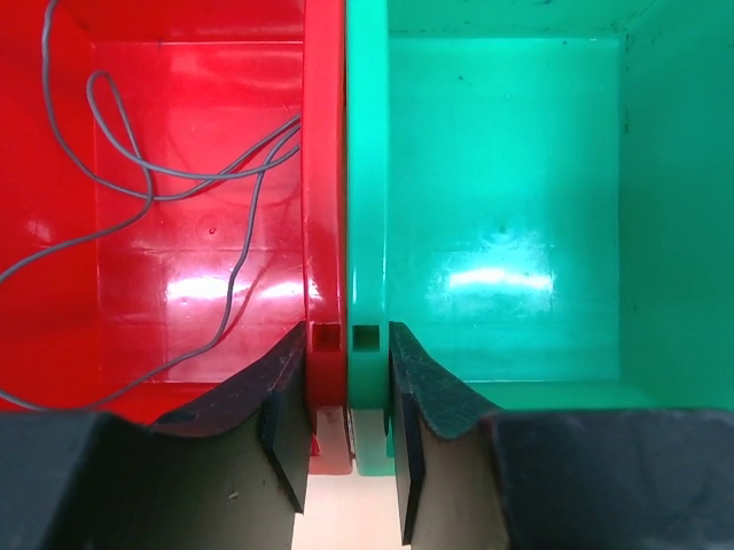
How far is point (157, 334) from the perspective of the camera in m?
0.20

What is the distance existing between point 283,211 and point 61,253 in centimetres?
9.1

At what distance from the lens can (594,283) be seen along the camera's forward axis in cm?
20.3

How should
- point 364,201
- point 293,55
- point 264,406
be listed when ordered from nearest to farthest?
point 264,406
point 364,201
point 293,55

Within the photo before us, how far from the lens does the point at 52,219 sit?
0.585ft

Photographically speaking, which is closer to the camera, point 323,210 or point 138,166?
point 323,210

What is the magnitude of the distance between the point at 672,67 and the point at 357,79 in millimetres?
149

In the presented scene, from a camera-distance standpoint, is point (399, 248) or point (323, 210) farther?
point (399, 248)

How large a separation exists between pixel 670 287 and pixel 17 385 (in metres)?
0.26

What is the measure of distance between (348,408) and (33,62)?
0.606 ft

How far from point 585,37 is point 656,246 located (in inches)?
3.82

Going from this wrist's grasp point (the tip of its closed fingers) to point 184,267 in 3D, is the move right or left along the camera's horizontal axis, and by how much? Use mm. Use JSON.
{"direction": "left", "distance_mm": 76}

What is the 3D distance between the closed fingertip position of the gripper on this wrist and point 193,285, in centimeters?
8.6

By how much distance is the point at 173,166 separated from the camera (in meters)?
0.19

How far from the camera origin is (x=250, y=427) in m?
0.07

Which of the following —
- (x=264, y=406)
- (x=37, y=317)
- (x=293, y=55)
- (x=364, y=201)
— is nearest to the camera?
(x=264, y=406)

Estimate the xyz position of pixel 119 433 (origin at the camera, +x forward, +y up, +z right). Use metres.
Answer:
(0.039, -0.013, -0.022)

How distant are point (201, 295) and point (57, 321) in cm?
5.5

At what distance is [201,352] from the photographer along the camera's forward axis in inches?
7.71

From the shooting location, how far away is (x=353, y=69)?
0.11 m

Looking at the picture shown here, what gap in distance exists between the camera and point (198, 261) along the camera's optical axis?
19.5cm

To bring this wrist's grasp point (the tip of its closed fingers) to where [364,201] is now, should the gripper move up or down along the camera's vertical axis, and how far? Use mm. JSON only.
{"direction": "up", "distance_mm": 36}

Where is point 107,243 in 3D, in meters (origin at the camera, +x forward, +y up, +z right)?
(0.195, 0.017, -0.115)

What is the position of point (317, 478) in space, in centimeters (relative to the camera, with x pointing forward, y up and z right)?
(19.3, -8.5, -2.3)

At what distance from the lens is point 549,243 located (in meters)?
0.20

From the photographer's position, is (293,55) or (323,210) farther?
(293,55)

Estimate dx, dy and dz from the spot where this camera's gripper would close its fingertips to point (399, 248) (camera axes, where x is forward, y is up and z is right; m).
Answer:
(0.047, 0.031, 0.019)
